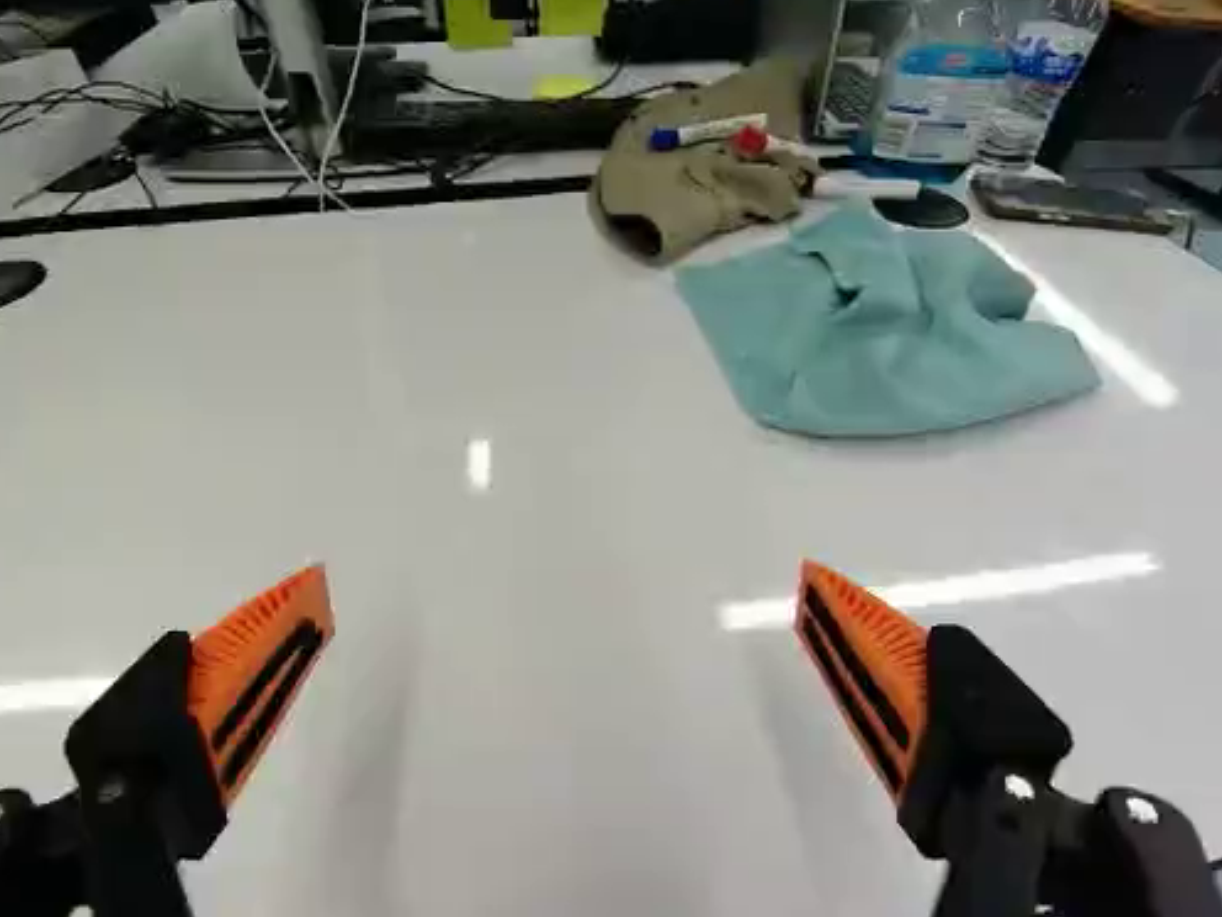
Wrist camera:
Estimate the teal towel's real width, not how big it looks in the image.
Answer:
213 millimetres
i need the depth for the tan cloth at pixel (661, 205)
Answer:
513 millimetres
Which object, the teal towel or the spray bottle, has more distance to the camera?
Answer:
The spray bottle
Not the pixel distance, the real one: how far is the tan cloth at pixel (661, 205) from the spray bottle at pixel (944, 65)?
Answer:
294 millimetres
